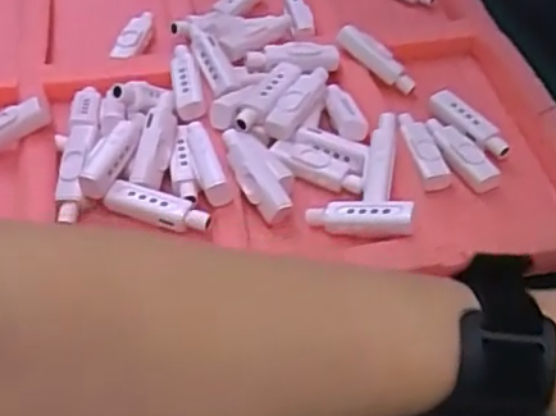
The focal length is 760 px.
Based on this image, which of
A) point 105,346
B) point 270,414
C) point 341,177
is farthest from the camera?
point 341,177

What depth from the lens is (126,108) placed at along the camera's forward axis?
1.369ft

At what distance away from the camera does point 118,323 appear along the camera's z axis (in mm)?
203

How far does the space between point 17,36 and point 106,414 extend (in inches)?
14.18

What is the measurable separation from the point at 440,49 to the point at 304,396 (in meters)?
0.336

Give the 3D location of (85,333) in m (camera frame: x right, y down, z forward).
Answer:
(-0.051, 0.033, 0.200)

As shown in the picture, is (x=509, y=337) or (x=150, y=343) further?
(x=509, y=337)

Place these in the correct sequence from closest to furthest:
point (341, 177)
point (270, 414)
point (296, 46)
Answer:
point (270, 414), point (341, 177), point (296, 46)

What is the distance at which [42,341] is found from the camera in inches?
7.73

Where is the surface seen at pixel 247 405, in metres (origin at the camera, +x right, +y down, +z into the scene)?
(-0.009, 0.058, 0.220)

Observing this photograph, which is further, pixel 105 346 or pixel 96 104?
pixel 96 104

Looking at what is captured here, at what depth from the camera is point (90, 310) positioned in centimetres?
20.0

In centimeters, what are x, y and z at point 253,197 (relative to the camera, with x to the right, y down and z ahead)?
(-1.3, -0.5, 39.8)

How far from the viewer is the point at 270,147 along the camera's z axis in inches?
16.68

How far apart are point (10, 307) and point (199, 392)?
5.6 centimetres

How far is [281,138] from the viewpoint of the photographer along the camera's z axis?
1.389 ft

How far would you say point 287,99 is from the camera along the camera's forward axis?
1.411 feet

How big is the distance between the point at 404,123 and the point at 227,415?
10.36 inches

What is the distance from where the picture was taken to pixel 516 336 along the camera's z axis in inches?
9.56

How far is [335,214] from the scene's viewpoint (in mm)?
387

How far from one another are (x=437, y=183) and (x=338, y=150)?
57mm

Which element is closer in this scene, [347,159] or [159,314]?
[159,314]
